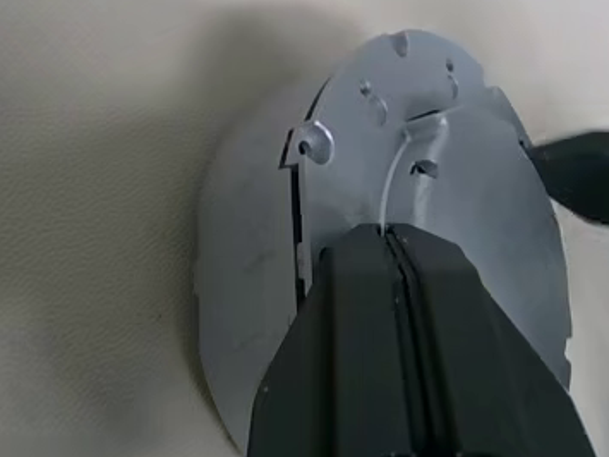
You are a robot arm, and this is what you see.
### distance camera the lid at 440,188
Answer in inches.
It's roughly 5 in from the lens.

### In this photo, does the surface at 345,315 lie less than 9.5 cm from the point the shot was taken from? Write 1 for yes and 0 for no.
1

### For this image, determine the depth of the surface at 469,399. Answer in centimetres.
The depth is 6 cm.

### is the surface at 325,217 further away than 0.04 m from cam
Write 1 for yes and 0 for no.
1

